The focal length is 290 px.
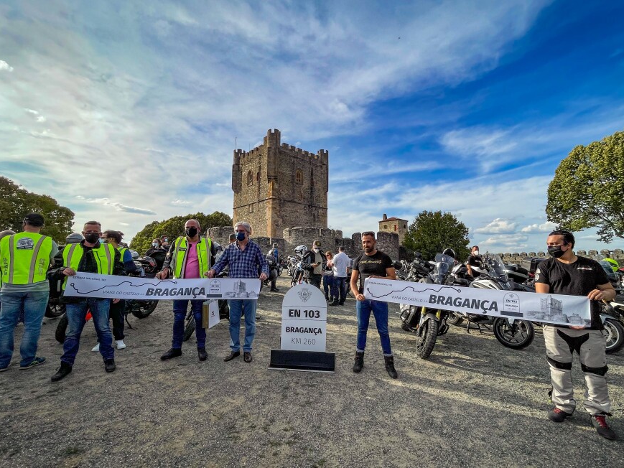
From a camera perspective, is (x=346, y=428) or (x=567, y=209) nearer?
(x=346, y=428)

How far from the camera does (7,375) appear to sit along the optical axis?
11.5 ft

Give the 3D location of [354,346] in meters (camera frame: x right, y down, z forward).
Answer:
(0.72, 1.89, 4.91)

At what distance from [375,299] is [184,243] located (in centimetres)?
292

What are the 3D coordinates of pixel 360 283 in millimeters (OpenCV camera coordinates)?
(734, 758, 4420)

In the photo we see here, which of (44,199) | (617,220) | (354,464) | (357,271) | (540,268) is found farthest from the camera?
(44,199)

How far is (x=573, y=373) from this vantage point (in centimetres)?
390

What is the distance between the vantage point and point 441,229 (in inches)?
1416

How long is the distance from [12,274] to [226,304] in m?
3.27

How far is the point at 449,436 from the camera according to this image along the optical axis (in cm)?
246

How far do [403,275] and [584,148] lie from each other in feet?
66.3

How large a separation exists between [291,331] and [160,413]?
175cm

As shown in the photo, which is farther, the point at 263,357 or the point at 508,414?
the point at 263,357

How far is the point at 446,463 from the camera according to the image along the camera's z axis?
83.8 inches

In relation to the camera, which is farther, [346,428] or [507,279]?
[507,279]

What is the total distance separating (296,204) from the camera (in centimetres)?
3694

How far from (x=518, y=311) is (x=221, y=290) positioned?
12.4 feet

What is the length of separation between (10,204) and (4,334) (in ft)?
118

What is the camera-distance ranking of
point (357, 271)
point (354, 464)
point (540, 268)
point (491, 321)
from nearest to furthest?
1. point (354, 464)
2. point (540, 268)
3. point (357, 271)
4. point (491, 321)

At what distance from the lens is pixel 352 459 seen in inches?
85.0

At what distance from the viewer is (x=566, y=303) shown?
9.31 ft

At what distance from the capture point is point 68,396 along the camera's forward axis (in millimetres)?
3049

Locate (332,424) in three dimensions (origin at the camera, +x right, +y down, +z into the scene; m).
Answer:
(0.19, 1.70, 2.61)
